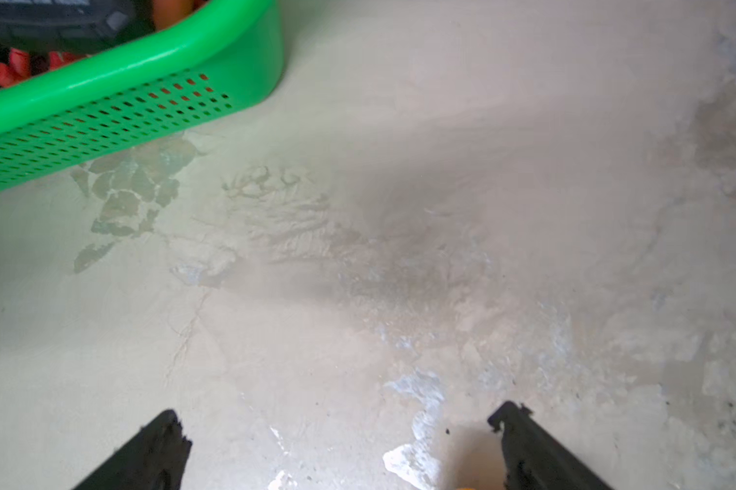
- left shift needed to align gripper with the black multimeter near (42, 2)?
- Yes
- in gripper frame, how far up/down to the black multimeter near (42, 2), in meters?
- Go 0.110 meters up.
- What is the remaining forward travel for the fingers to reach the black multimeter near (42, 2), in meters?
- About 0.088 meters, forward only.
